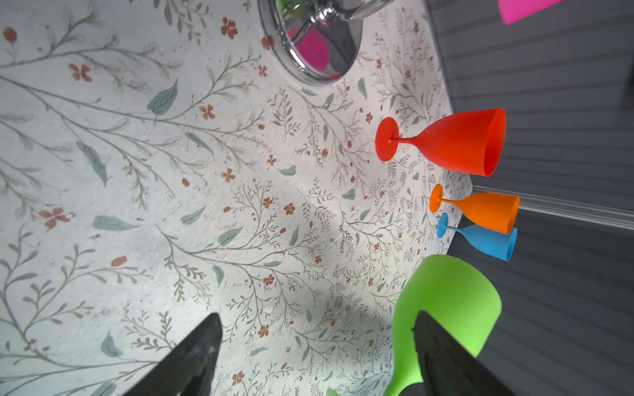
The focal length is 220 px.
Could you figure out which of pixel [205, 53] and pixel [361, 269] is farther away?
Pixel [361, 269]
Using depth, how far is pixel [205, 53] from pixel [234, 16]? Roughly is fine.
48 mm
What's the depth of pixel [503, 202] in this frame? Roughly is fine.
484 mm
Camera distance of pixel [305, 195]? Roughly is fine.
322 mm
